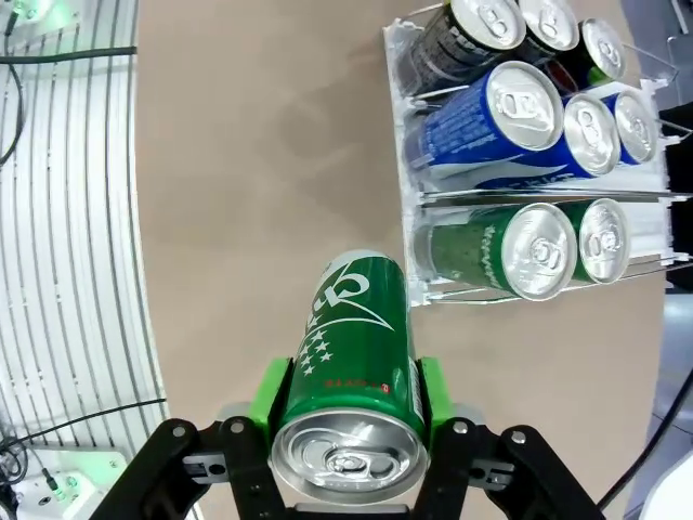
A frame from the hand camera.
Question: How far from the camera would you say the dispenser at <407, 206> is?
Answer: 0.317m

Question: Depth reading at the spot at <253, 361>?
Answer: 0.309m

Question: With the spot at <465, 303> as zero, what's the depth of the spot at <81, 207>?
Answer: 0.052m

